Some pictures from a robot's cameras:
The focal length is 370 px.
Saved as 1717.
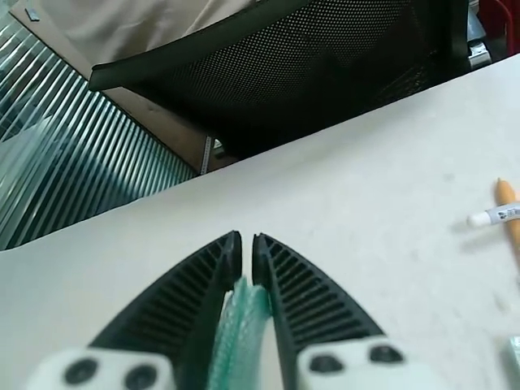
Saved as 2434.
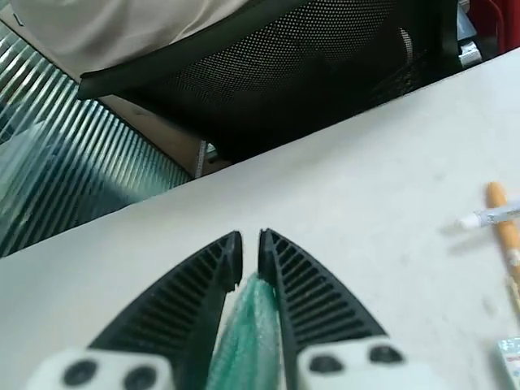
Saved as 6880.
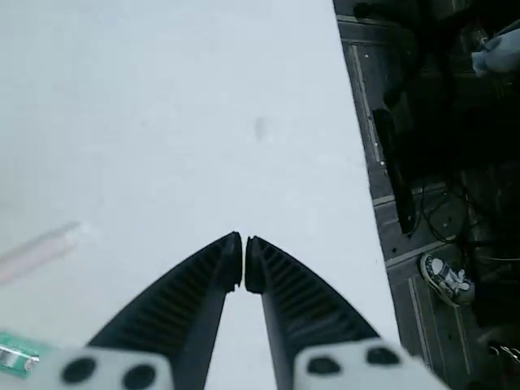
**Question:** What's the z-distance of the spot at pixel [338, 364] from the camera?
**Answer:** Its depth is about 3.0 inches.

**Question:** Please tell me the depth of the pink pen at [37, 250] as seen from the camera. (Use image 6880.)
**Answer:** The camera is 10.5 inches from the pink pen at [37, 250].

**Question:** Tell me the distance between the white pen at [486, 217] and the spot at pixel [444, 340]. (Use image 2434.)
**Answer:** Looks like 3.7 inches.

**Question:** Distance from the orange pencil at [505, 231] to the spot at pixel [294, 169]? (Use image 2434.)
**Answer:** That's roughly 7.3 inches.

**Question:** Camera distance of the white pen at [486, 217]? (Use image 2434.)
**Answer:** Estimated at 10.5 inches.

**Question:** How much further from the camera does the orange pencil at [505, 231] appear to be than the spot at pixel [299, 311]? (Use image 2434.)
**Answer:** Roughly 6.4 inches.

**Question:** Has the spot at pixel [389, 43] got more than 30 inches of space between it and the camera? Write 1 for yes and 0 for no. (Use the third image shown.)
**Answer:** 1

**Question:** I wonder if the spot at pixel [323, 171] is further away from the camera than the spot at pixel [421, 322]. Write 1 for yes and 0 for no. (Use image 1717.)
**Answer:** 1

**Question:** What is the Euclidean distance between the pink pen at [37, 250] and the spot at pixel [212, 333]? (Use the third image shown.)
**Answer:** 8.6 inches or so.

